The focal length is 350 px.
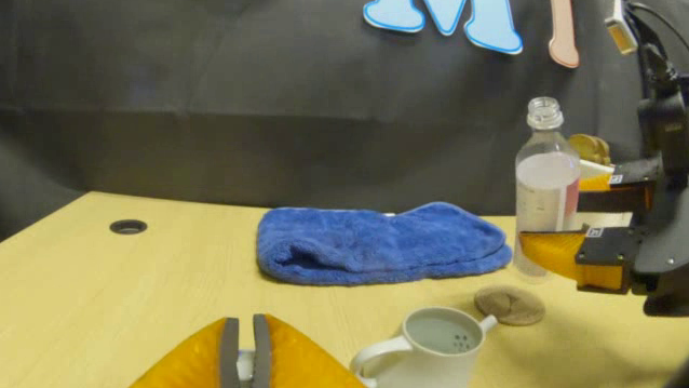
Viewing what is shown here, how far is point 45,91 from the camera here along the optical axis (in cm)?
41.9

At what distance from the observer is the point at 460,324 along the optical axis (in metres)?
0.24

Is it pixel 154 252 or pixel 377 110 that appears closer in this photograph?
pixel 154 252

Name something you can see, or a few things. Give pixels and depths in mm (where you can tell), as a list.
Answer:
- teapot [424, 353]: 201 mm
- wooden table [69, 311]: 227 mm
- coaster [510, 305]: 371 mm
- bottle [545, 186]
- folded blue towel [382, 243]: 457 mm

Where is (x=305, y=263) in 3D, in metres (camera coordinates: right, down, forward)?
(-0.044, 0.094, 0.403)

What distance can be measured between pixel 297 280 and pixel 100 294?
219 mm

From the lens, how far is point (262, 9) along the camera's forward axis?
51.1 centimetres

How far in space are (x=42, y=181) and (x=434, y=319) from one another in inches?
27.72

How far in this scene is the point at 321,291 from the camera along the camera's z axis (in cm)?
38.3

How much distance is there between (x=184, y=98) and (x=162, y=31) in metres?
0.15

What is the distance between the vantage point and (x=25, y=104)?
0.41 meters

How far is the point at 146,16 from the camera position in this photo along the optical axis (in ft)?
1.47

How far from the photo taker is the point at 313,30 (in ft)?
1.80

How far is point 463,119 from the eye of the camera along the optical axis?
0.68 m

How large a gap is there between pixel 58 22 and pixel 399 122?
26.73 inches

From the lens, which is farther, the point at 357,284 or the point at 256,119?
the point at 256,119

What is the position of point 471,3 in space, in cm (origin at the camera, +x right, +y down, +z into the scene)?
(30.7, -43.4, 60.2)

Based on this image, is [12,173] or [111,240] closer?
[111,240]
